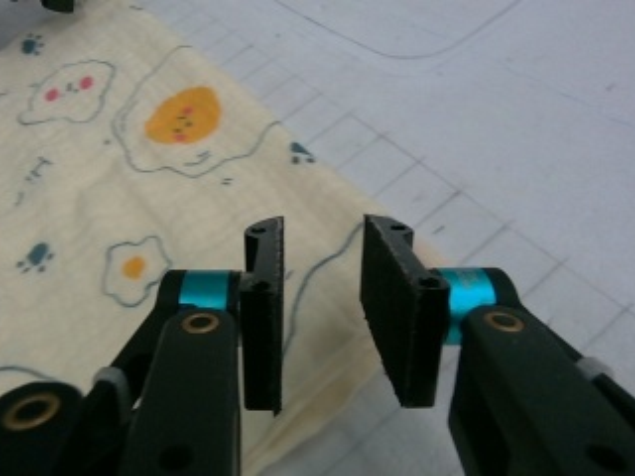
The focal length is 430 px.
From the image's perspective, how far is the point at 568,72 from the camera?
174mm

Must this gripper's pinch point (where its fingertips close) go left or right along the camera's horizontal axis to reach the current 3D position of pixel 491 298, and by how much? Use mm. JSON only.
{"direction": "right", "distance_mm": 32}

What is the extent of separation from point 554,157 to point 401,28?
96 mm

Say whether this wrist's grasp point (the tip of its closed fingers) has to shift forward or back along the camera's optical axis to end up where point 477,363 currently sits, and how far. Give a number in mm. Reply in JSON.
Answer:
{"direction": "back", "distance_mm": 47}

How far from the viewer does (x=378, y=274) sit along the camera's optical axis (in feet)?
0.306

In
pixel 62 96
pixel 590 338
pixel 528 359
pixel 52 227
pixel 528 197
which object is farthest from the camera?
pixel 62 96

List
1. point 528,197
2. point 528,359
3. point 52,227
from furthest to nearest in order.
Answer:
1. point 52,227
2. point 528,197
3. point 528,359

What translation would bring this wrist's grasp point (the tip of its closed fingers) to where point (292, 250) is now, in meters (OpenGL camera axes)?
(-0.007, 0.002, -0.031)

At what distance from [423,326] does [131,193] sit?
0.454ft

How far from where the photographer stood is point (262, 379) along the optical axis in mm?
76

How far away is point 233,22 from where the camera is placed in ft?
0.772

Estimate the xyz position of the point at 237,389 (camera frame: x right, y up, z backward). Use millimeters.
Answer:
(-10, -20, -55)

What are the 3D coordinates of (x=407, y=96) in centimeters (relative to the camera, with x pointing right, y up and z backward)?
(3.7, 5.9, -18.2)

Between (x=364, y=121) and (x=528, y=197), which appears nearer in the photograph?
(x=528, y=197)

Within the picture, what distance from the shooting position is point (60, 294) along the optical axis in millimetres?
153

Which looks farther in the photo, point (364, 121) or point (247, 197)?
point (364, 121)

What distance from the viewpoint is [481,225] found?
146mm

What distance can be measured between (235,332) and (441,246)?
9.6 centimetres

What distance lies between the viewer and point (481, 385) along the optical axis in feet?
0.211

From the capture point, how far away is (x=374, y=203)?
15.1cm

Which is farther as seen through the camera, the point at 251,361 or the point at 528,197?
the point at 528,197

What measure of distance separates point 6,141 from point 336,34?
0.584ft

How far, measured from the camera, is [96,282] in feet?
0.500

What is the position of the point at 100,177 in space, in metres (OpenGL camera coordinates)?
(-0.096, 0.027, -0.182)

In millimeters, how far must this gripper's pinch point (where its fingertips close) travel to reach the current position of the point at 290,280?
27

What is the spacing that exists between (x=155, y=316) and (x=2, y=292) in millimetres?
126

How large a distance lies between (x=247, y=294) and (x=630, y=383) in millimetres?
104
